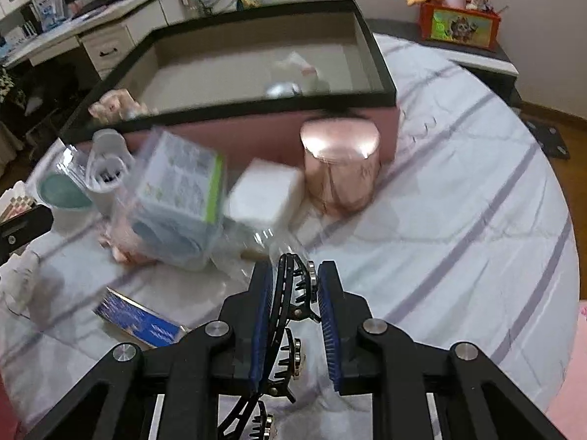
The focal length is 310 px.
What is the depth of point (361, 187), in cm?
18.0
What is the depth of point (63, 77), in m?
1.422
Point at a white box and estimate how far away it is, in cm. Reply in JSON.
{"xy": [264, 197], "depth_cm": 18.7}
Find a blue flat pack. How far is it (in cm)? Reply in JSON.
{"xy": [136, 315], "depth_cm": 14.9}
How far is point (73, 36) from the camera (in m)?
0.961
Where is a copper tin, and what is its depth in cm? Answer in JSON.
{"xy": [339, 167], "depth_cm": 16.6}
